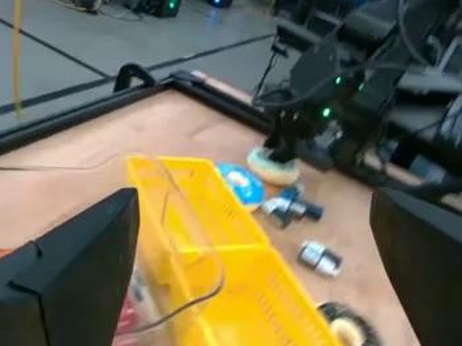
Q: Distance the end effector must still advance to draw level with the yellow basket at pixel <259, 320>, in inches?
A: 8 inches more.
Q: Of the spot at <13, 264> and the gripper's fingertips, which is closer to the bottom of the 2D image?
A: The spot at <13, 264> is nearer the bottom of the 2D image than the gripper's fingertips.
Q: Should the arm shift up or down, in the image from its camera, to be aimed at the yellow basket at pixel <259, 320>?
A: Direction: down.
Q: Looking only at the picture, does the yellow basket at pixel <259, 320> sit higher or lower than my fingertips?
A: The yellow basket at pixel <259, 320> is lower in the picture.
